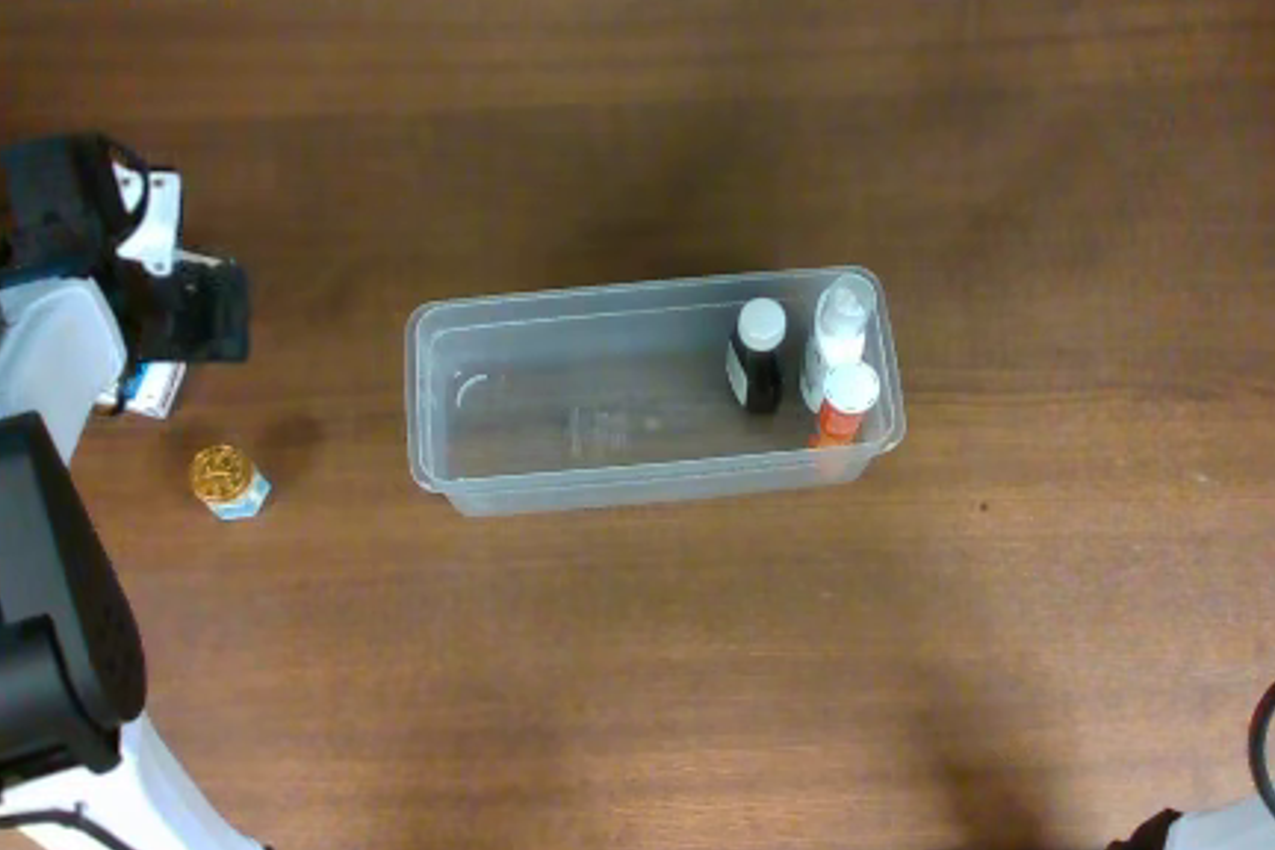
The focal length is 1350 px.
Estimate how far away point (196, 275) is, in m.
0.88
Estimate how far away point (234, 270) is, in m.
0.91
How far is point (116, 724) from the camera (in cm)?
50.8
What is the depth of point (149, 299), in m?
0.74
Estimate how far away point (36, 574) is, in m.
0.49
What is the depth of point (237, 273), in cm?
90.8
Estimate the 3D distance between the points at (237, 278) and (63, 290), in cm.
25.4
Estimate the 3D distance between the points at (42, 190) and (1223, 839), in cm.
69.5
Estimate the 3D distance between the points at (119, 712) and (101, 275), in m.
0.27
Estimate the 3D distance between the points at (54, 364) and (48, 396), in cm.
2.6
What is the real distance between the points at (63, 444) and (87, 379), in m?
0.06
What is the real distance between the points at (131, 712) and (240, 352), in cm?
41.2
